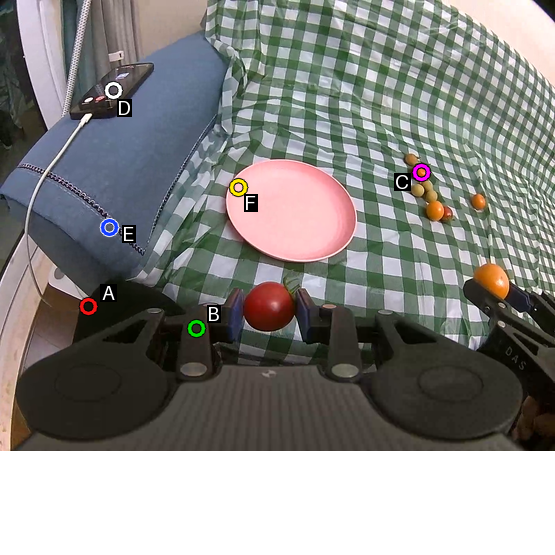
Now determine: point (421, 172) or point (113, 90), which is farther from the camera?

Point (421, 172)

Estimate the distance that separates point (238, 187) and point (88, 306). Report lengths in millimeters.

270 mm

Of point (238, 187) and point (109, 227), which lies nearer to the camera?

Point (109, 227)

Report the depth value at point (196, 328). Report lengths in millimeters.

81 mm

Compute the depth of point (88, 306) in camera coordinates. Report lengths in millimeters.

215 mm

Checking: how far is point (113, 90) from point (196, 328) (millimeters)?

342 mm

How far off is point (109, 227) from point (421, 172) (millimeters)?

574 mm

